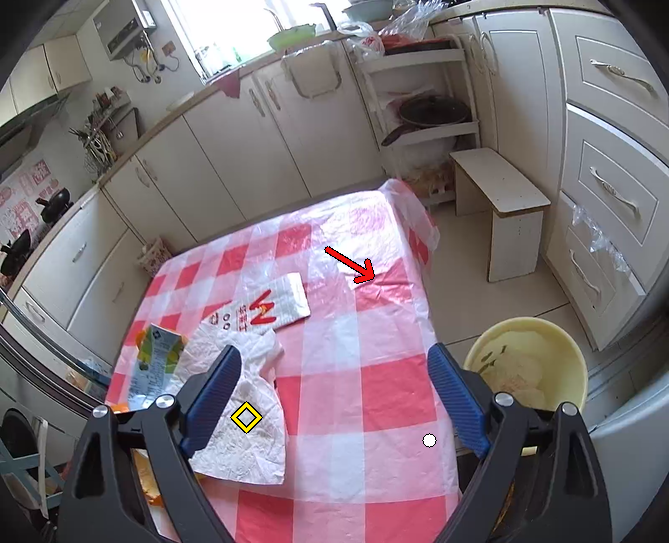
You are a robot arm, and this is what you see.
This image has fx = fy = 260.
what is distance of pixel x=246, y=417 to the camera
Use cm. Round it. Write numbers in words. Twenty centimetres.
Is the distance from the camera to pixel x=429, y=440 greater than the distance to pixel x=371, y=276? No.
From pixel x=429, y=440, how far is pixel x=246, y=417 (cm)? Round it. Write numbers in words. Fifteen centimetres.
